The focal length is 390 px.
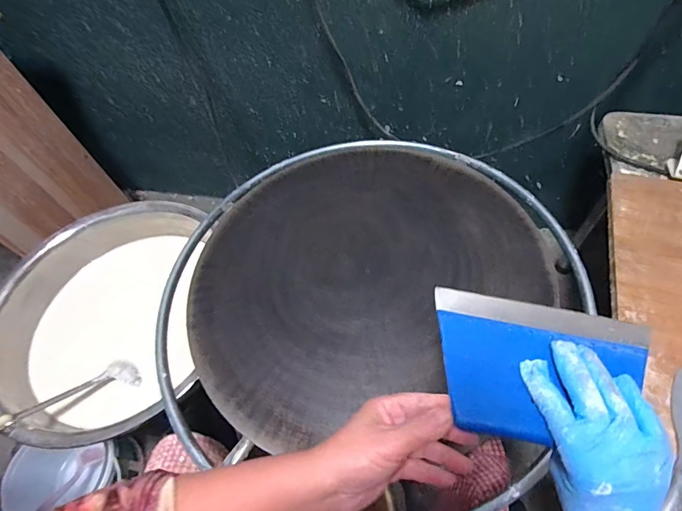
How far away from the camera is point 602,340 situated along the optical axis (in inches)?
13.42

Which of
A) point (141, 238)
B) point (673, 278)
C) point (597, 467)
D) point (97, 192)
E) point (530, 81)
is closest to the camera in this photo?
point (597, 467)

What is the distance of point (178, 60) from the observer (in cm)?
103.3

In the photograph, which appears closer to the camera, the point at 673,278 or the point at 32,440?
the point at 673,278

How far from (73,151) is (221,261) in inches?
30.44

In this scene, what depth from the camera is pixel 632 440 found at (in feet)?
0.891

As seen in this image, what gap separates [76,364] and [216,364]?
0.620m

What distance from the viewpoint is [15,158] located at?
1000 millimetres

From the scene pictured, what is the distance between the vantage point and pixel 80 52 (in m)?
1.021

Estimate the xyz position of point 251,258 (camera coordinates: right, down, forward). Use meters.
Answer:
(-0.147, 0.005, 0.660)

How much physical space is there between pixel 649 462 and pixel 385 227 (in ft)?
1.573

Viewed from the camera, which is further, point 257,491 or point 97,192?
point 97,192

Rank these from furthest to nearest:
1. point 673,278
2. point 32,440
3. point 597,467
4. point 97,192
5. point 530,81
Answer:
1. point 97,192
2. point 530,81
3. point 32,440
4. point 673,278
5. point 597,467

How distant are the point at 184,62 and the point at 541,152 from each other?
986 millimetres

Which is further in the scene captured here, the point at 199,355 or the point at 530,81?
the point at 530,81

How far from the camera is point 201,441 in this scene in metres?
0.645

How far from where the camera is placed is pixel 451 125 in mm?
1043

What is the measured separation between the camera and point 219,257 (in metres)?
0.672

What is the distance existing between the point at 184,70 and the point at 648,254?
3.719 feet

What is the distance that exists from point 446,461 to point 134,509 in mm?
243

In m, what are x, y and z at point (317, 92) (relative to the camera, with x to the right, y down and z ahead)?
(-0.060, -0.430, 1.039)

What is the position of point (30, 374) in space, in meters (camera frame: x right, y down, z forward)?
(-0.676, 0.261, 0.896)

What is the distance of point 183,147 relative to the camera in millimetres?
1369
